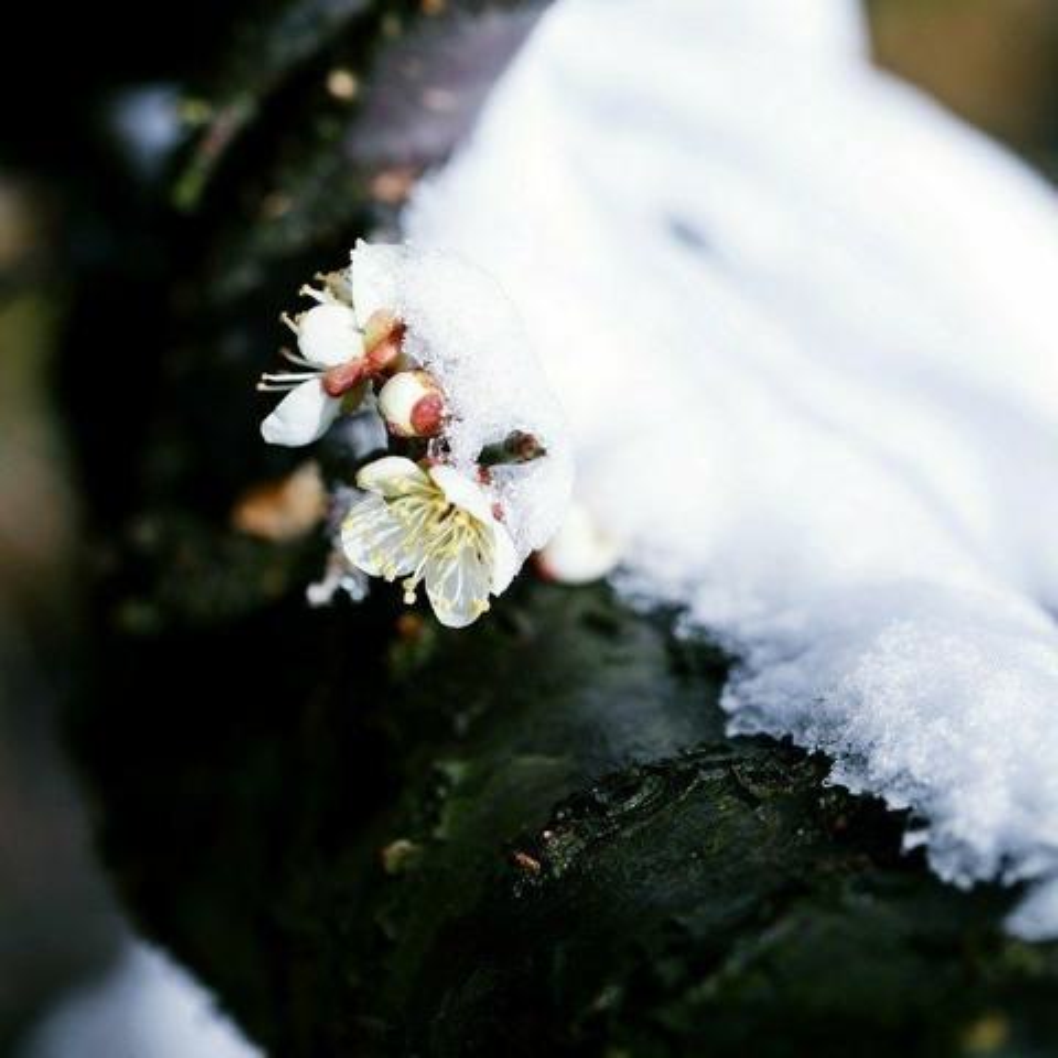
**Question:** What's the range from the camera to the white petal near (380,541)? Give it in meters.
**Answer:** roughly 0.260 m

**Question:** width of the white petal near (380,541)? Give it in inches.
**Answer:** roughly 0.4 in

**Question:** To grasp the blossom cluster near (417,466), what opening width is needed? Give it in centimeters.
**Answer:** roughly 3.3 cm

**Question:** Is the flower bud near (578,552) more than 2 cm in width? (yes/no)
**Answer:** no

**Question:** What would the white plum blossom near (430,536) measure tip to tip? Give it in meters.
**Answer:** roughly 0.023 m

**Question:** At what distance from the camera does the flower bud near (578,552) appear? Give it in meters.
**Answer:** roughly 0.294 m

